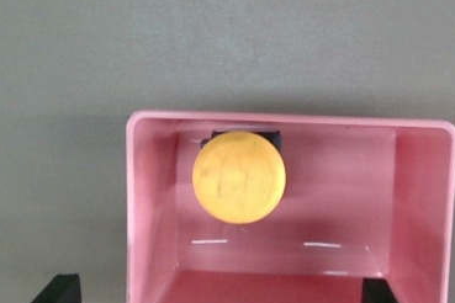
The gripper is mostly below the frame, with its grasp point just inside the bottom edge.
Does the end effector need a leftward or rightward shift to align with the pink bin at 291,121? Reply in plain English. In the photo, the pink bin at 291,121 is found to the right of the gripper.
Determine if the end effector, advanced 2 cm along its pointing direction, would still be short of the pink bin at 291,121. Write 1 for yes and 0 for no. 1
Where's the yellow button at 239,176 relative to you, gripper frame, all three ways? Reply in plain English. From the current fingertip position, the yellow button at 239,176 is reached by moving 0.4 cm right, 3.1 cm up and 3.5 cm forward.
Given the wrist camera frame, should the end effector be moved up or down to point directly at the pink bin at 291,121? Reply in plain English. The gripper, to aim squarely at the pink bin at 291,121, must move in the image up.
